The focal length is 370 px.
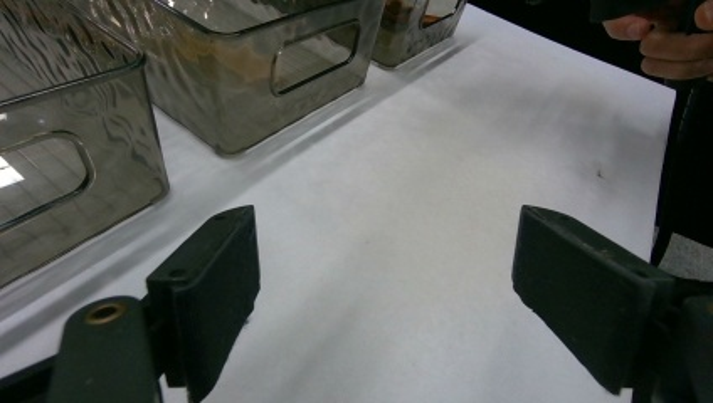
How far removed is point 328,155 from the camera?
0.240 m

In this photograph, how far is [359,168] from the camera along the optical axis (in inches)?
9.38

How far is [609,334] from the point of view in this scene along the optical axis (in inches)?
2.76

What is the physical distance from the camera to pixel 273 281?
0.568 ft

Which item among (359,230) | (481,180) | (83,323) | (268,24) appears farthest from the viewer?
(481,180)

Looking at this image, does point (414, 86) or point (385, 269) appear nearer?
point (385, 269)

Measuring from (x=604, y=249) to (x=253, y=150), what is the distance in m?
0.197

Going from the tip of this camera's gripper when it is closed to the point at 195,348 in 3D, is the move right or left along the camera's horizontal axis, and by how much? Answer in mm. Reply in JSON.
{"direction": "left", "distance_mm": 39}

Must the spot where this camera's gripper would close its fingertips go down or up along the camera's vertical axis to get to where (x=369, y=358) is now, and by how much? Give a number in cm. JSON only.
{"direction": "down", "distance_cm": 6.0}

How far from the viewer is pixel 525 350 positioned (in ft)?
0.576

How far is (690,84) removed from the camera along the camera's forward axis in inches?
10.65

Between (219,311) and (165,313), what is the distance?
0.039ft

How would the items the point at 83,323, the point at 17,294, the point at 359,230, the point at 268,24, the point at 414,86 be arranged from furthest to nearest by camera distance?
the point at 414,86
the point at 359,230
the point at 268,24
the point at 17,294
the point at 83,323

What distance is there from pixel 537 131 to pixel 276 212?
24.3 cm

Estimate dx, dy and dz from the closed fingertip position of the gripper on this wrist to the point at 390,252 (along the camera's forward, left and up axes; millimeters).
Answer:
(84, -9, -20)

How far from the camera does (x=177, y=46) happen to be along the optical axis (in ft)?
0.599

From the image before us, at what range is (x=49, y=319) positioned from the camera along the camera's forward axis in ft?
0.466

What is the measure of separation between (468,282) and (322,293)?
7.9cm

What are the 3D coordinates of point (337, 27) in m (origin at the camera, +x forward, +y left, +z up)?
(0.227, 0.012, 0.109)

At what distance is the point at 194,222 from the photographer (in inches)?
7.30

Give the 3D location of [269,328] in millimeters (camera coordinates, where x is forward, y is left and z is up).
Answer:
(158, 38, -55)

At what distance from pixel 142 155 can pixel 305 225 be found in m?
0.084

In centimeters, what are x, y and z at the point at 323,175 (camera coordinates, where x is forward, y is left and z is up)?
(22.7, 2.0, 1.7)

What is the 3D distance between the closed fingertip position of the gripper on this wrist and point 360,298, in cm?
7.4

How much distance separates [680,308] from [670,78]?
0.298 meters

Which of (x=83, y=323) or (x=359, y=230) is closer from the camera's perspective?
(x=83, y=323)

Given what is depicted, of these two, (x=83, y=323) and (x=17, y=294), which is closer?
(x=83, y=323)
